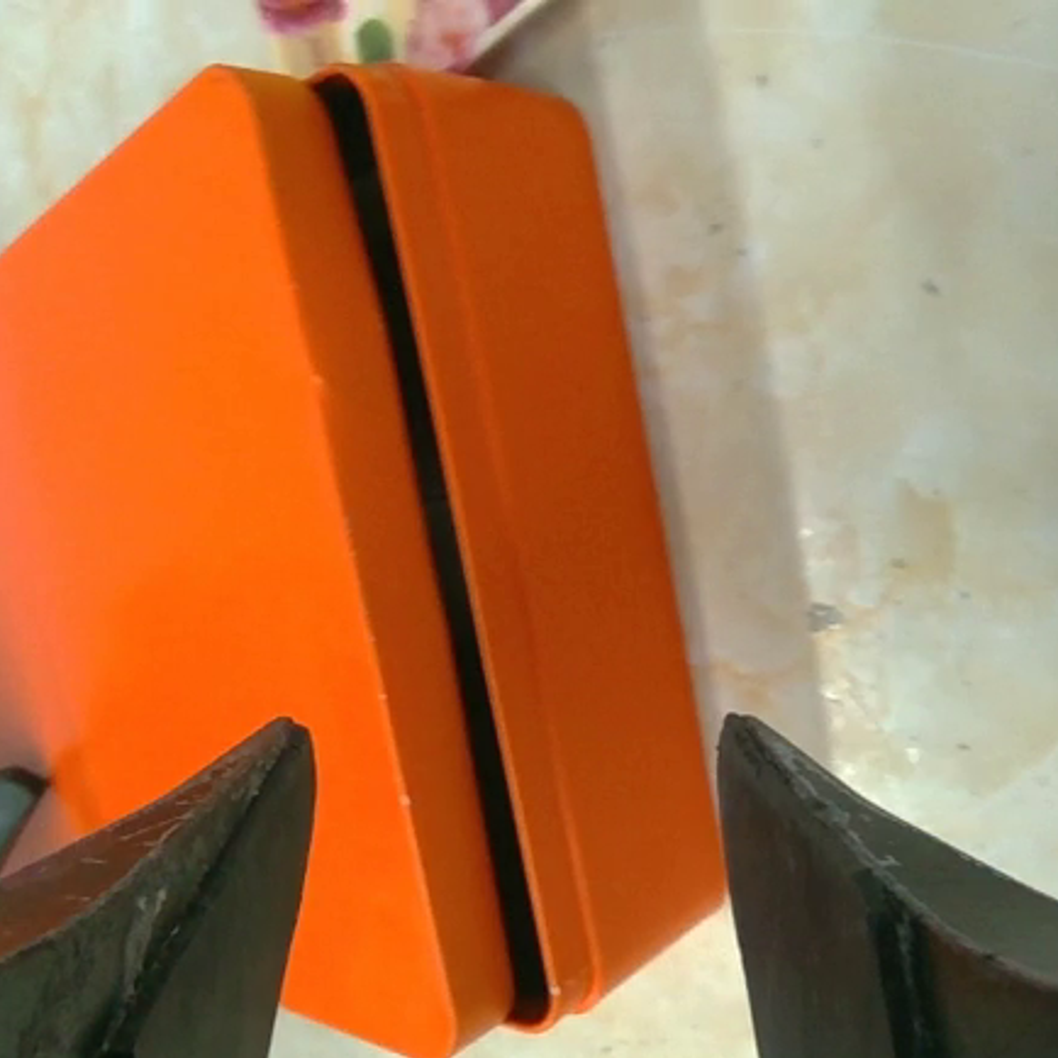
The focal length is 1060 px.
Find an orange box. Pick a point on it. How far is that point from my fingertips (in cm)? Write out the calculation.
Where the fingertips would meet: at (516, 738), depth ≈ 14.9 cm
Orange box: at (252, 457), depth ≈ 21.0 cm
Forward = object depth - fingertip depth = 21.0 - 14.9 = 6.1 cm
Right of the fingertips ≈ -5.4 cm
Down from the fingertips ≈ -4.7 cm
Straight-line distance = sqrt(forward^2 + right^2 + down^2) = sqrt(6.1^2 + (-5.4)^2 + (-4.7)^2) = 9.4 cm
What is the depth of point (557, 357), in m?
0.219
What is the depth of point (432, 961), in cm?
20.5
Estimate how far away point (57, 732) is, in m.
0.319
